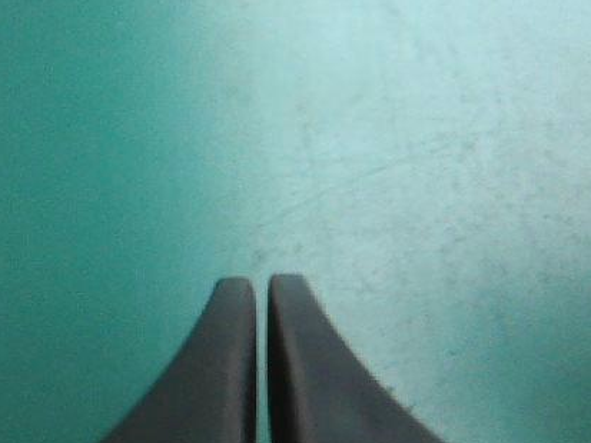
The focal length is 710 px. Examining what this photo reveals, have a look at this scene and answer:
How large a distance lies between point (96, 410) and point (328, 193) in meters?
0.14

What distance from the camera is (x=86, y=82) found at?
1.113ft

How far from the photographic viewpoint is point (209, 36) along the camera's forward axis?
1.141ft

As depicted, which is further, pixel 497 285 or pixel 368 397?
pixel 497 285

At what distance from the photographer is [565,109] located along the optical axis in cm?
34.3

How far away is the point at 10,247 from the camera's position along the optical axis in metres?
0.32

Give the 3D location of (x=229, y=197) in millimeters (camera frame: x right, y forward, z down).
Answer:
(-30, 327, -11)

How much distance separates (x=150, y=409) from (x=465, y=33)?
0.31 metres

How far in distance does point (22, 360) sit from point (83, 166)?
89 millimetres

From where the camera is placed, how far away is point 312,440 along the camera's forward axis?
0.242 ft

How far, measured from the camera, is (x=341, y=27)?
1.152 ft

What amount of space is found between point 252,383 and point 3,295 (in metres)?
0.25

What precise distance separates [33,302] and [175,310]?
0.06 m

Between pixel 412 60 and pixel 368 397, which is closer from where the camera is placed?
pixel 368 397

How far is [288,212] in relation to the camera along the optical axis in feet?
1.07

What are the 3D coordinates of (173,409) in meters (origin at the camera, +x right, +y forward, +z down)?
(-0.013, 0.079, 0.020)

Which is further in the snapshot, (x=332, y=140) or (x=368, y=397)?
(x=332, y=140)

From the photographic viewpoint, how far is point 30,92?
1.107 feet

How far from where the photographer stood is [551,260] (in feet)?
1.07

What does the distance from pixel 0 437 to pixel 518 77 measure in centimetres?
28.3

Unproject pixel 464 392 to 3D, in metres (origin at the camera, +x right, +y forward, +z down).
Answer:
(0.069, 0.310, 0.070)
